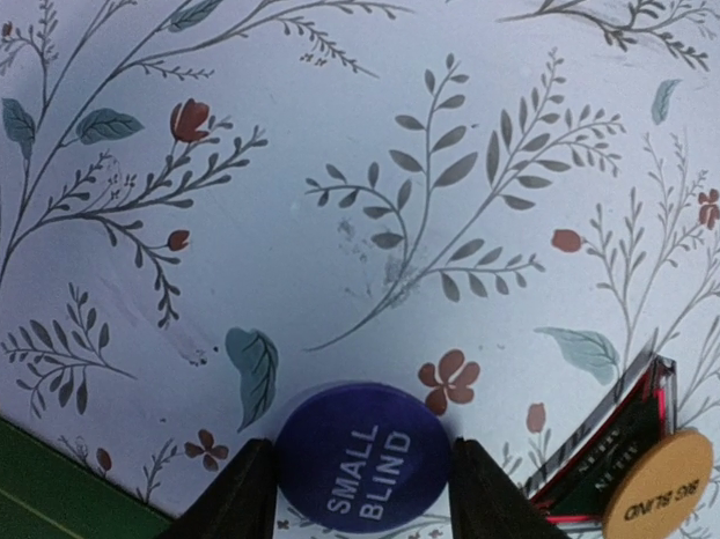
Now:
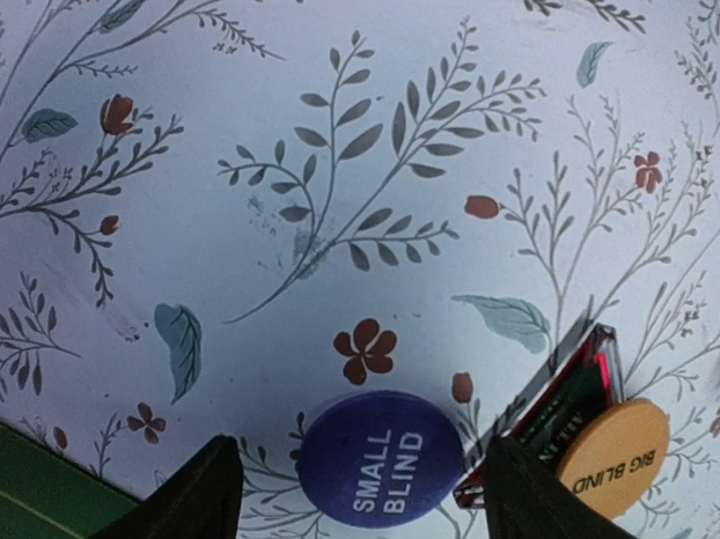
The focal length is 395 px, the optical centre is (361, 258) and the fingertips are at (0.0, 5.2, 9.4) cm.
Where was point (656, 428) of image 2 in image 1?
[702, 457]
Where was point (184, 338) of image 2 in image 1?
[258, 365]
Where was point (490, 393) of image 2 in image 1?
[560, 423]
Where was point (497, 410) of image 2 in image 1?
[564, 439]
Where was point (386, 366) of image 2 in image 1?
[467, 396]
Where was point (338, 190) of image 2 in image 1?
[432, 218]
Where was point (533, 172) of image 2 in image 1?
[612, 208]
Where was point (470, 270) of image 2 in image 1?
[553, 302]
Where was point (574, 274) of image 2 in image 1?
[643, 308]
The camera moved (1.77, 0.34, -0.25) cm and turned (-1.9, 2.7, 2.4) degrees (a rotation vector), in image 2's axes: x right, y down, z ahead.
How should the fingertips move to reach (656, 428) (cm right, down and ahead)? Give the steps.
Match in image 1: (702, 457)
Lens distortion: too large to triangulate
Estimated depth ≈ 9.5 cm
Right of the camera ≈ 9.6 cm
Down from the camera ≈ 5.5 cm
Offset = (right, down, depth) − fingertips = (9.6, 5.5, 9.5) − (0.0, 5.2, 9.4) = (9.6, 0.3, 0.1) cm
Between the fingers? no
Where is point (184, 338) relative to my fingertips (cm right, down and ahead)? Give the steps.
Match in image 1: (258, 365)
Lens distortion: too large to triangulate
Estimated depth ≈ 9.6 cm
Right of the camera ≈ -4.7 cm
Down from the camera ≈ 2.1 cm
Offset = (right, down, depth) − fingertips = (-4.7, 2.1, 9.6) − (0.0, 5.2, 9.4) = (-4.7, -3.1, 0.2) cm
Between the fingers? no
